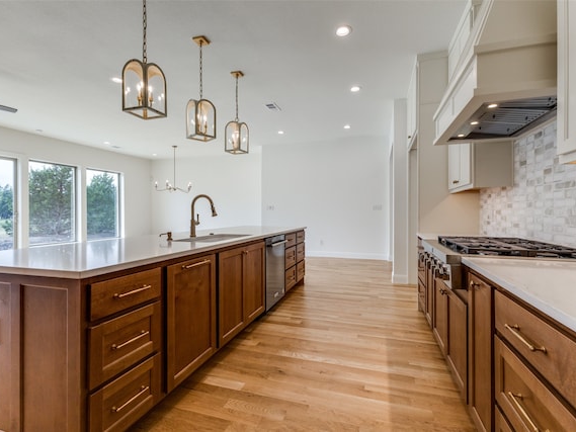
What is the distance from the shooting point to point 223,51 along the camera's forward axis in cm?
303

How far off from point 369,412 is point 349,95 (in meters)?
3.93

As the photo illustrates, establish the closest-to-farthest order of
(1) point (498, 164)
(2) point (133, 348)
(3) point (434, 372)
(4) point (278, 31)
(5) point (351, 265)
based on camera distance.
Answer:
(2) point (133, 348)
(3) point (434, 372)
(1) point (498, 164)
(4) point (278, 31)
(5) point (351, 265)

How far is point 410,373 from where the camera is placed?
1.94 meters

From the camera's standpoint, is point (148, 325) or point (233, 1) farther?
point (233, 1)

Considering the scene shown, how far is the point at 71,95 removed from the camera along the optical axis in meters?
4.19

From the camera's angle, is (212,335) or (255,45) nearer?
(212,335)

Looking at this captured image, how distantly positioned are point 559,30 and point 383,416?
6.44 ft

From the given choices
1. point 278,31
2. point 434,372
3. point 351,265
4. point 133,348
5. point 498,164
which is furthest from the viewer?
point 351,265

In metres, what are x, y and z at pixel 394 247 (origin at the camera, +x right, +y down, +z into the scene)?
(1.63, 0.48, 4.37)

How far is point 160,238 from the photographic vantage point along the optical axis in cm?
243

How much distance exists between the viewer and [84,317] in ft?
3.92

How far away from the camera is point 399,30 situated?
2.70 m

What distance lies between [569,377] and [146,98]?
2362 mm

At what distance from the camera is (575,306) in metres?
0.74

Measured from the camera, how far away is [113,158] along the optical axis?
814 centimetres

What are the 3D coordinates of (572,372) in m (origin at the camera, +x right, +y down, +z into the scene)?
(0.70, 0.39, 0.70)

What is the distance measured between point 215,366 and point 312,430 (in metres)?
0.88

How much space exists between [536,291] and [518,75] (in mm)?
994

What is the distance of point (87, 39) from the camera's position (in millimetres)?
2834

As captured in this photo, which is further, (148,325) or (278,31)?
(278,31)

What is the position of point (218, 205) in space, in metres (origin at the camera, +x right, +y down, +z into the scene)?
(-2.09, -0.31, 8.72)

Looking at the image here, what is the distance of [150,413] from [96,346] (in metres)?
0.67
